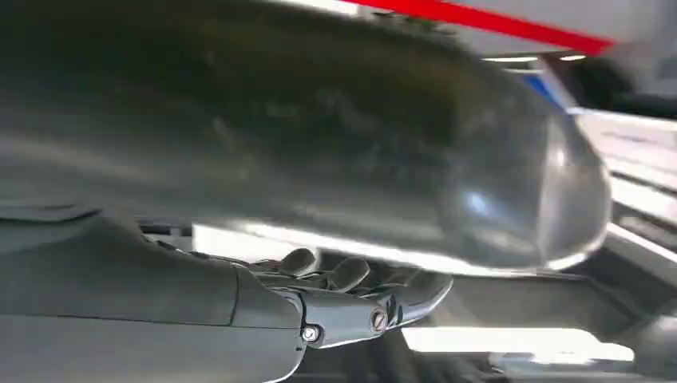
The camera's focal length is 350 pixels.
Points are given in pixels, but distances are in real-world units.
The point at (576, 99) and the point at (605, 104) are 6 cm apart.
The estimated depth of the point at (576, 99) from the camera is 81 cm.
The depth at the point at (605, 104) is 78 cm.
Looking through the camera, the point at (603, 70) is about 87 cm away.
